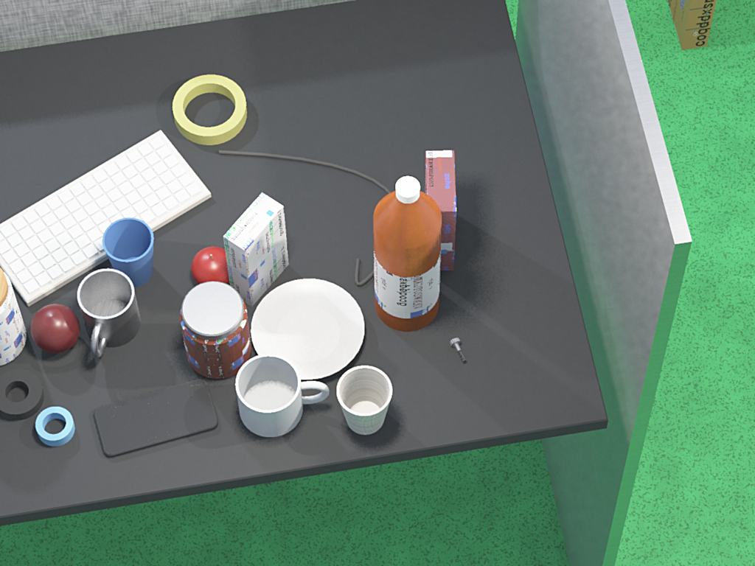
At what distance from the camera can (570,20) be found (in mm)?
2948

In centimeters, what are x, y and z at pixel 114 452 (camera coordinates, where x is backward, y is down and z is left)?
(-290.9, 22.4, 34.8)

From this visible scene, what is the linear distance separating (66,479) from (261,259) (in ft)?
1.278

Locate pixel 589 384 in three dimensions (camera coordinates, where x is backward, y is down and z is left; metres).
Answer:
(-2.960, 0.137, -0.286)

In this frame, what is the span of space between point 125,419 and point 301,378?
24.1 cm

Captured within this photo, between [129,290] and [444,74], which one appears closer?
[129,290]

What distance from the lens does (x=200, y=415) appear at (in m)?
2.933

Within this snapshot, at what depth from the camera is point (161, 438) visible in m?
2.917

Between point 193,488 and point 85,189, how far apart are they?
480 millimetres

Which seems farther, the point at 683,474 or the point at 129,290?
the point at 683,474

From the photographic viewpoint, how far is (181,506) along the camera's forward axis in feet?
12.478

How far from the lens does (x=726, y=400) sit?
3.892 meters

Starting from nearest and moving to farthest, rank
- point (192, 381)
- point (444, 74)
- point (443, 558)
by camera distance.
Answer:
1. point (192, 381)
2. point (444, 74)
3. point (443, 558)

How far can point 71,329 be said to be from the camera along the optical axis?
294.6cm

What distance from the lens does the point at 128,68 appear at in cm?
321.1

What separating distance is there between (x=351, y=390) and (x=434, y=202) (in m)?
0.284

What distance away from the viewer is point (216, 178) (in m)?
3.120
